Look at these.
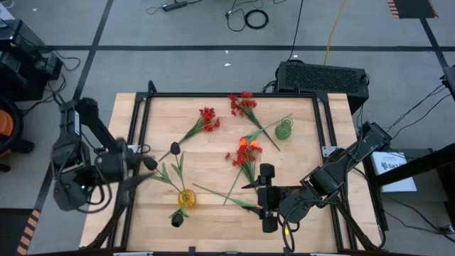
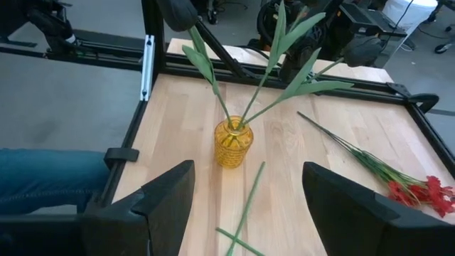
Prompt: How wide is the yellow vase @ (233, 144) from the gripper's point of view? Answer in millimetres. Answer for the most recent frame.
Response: 68

